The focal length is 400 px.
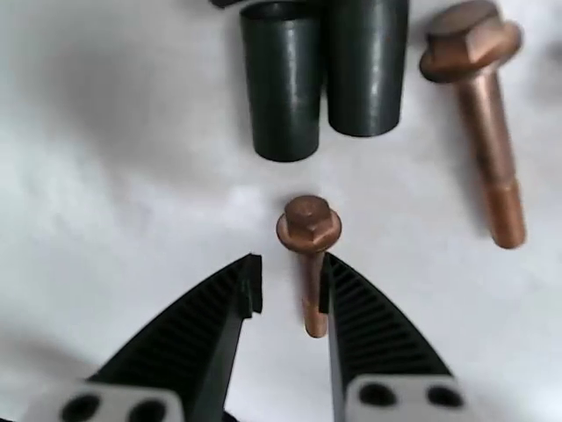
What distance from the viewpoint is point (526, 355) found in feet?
0.571

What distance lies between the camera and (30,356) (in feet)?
0.768

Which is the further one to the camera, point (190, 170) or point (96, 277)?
point (96, 277)

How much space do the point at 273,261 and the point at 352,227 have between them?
0.118 ft

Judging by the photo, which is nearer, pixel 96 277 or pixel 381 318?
pixel 381 318

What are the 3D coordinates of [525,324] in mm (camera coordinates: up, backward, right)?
(-47, -162, 100)

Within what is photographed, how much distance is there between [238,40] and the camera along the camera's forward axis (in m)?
0.110

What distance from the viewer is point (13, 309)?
0.673 ft

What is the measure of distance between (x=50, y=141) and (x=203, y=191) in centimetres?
5.5

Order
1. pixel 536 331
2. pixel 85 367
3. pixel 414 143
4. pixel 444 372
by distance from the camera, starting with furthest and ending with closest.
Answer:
pixel 85 367
pixel 536 331
pixel 414 143
pixel 444 372

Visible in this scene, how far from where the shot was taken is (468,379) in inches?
7.48

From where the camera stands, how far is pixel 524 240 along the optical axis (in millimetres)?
132

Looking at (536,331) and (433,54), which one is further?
(536,331)

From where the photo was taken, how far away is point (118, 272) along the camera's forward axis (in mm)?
176

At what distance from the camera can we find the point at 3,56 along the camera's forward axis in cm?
12.1

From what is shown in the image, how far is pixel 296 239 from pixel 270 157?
0.038 meters

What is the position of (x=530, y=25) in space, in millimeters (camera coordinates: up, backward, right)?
(46, -99, 62)

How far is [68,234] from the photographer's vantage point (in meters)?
0.165

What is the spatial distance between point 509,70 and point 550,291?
0.090 metres

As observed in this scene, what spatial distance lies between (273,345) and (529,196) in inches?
5.04

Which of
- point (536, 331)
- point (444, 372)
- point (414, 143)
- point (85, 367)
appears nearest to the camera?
point (444, 372)

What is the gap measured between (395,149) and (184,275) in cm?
10.3

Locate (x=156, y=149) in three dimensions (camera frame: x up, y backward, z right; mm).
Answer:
(21, -134, -42)
